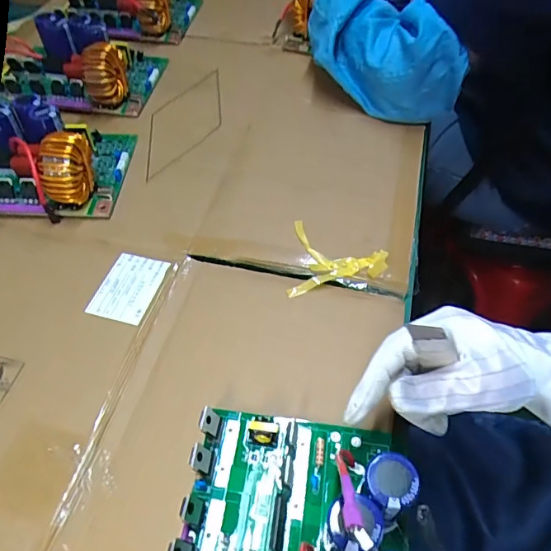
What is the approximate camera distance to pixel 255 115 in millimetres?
560

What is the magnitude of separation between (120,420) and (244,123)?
36.8cm

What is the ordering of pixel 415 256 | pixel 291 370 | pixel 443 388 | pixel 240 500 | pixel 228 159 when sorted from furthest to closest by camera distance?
pixel 228 159 → pixel 415 256 → pixel 291 370 → pixel 240 500 → pixel 443 388

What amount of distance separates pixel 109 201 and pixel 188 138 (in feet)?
0.425

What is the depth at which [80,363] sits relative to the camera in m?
0.366

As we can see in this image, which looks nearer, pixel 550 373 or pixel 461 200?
pixel 550 373

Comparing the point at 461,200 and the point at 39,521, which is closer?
the point at 39,521

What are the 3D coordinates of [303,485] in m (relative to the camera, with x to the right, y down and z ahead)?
(0.018, 0.137, 0.302)

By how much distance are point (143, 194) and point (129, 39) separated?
327 millimetres

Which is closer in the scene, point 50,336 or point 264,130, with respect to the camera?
point 50,336

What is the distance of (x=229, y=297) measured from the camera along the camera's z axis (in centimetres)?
40.4

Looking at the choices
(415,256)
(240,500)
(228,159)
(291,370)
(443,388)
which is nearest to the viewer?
(443,388)

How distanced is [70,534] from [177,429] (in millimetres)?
90

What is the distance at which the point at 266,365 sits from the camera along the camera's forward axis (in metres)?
0.360

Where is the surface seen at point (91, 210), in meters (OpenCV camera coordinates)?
(-0.181, -0.064, 0.460)

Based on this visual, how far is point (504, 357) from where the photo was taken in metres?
0.274

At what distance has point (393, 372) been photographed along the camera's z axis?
0.926ft

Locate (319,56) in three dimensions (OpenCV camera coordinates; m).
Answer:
(0.050, -0.250, 0.537)

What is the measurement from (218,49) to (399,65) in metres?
0.274

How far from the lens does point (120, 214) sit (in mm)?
455

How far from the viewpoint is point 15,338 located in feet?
1.234

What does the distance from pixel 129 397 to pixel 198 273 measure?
12.6cm

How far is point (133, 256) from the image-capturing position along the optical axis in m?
0.430
